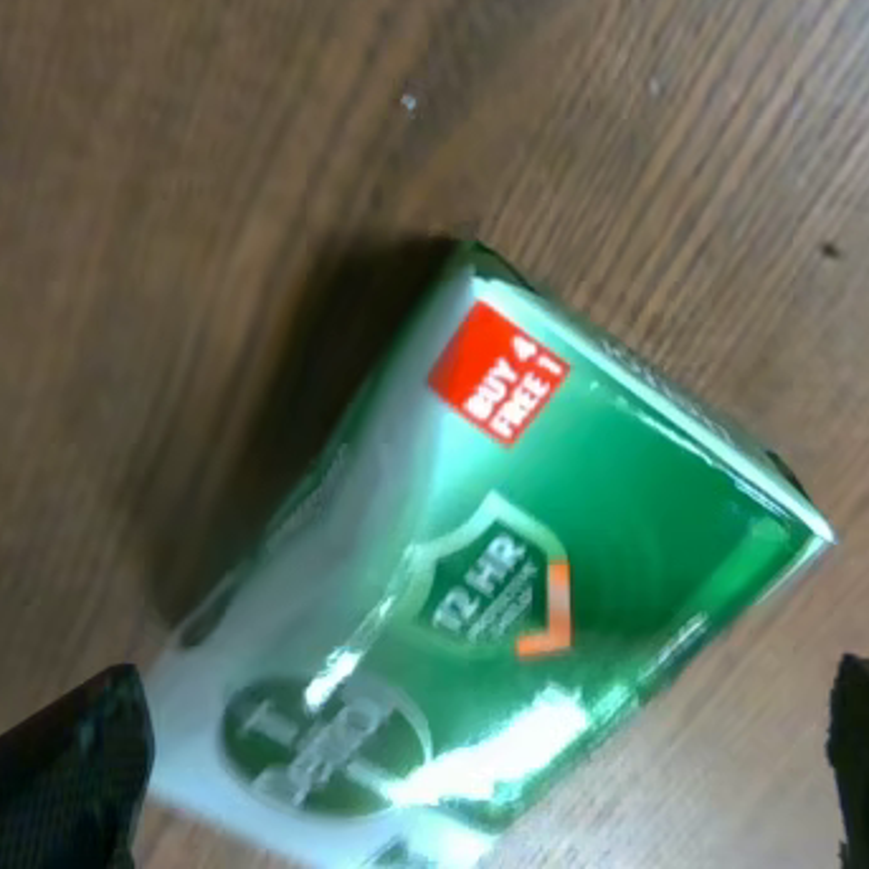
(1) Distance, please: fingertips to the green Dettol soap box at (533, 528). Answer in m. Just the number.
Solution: 0.023
